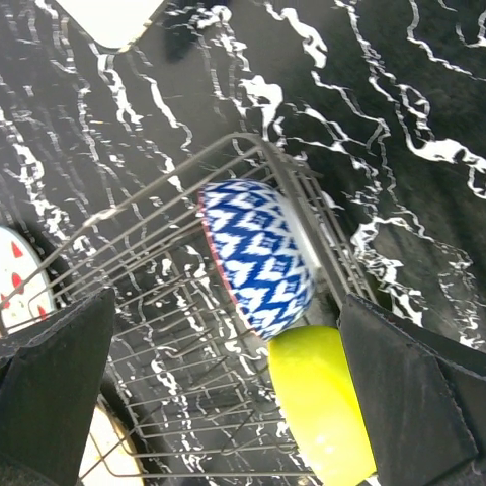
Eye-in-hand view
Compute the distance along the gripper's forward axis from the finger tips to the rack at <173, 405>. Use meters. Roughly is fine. That'd be 0.09 meters.
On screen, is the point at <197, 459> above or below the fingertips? In the picture, the point at <197, 459> is below the fingertips.
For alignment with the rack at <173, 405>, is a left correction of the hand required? yes
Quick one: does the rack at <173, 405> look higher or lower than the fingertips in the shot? In the shot, the rack at <173, 405> appears lower than the fingertips.
